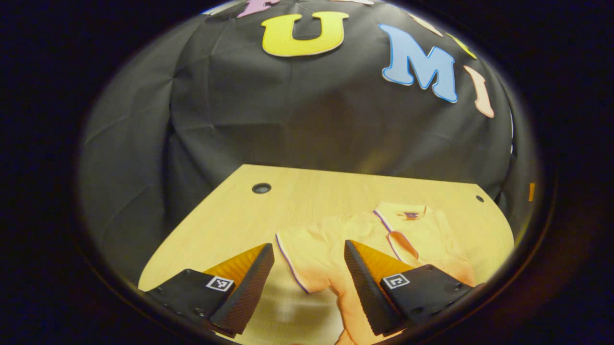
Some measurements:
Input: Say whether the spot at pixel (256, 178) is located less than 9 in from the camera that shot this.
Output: No.
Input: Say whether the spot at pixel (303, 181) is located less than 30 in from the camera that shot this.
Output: Yes.
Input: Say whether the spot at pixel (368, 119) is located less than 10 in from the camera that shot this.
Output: No.
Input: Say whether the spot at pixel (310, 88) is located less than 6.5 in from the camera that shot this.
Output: No.
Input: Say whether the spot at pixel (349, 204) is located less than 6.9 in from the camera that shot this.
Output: No.
